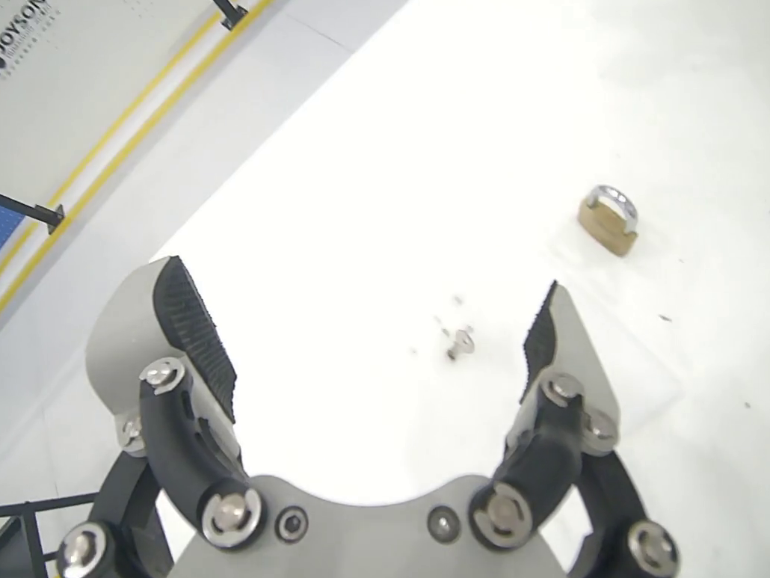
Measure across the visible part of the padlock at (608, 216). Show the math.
Real size ≈ 4.4 cm
Opposite edges: (585, 196), (635, 238)
Size in the image = √((635 − 585)² + (238 − 196)²) = 65 px
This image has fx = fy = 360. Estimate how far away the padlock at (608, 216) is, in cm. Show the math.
Depth = focal length × real size ÷ size in the image = 360 × 4.4 ÷ 65 = 24.4 cm
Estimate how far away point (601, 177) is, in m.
0.292
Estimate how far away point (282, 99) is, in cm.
145.3
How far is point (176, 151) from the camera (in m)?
1.620
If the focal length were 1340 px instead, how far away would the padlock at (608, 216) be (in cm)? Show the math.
Depth = focal length × real size ÷ size in the image = 1340 × 4.4 ÷ 65 = 90.7 cm
